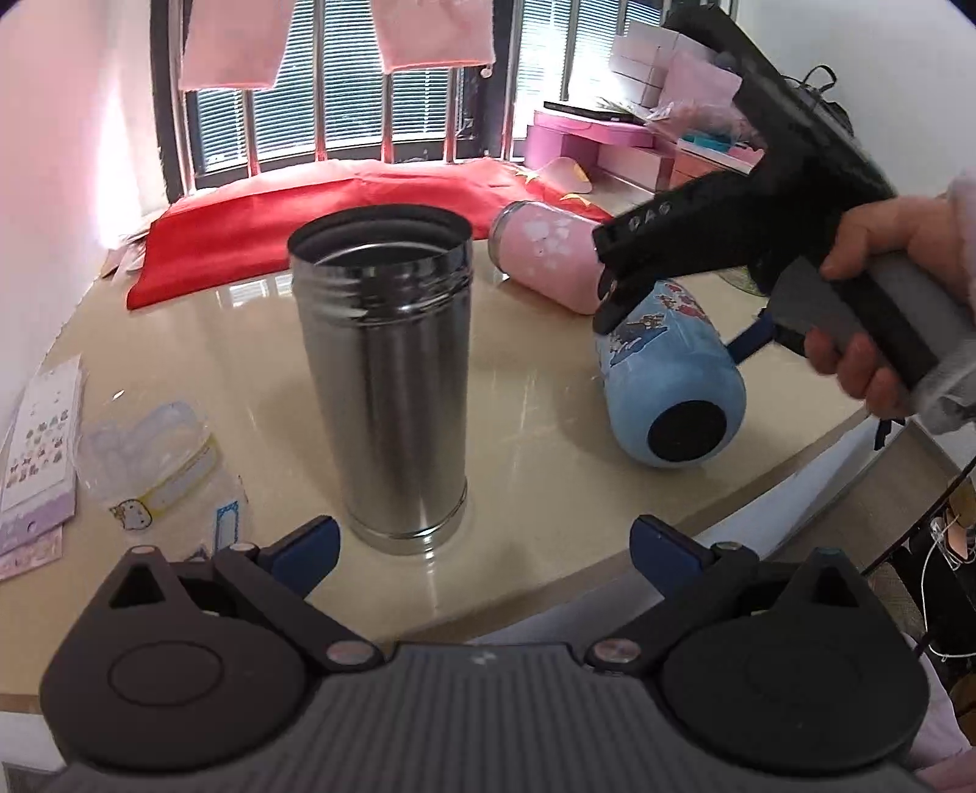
Input: Pulling the blue cup at (665, 379) toward the side edge of the photo it's farthest from: left or right?
Output: left
Input: To stack the steel cup at (382, 391) on top of the blue cup at (665, 379), which way across the picture must the steel cup at (382, 391) be moved, left or right?
Output: right
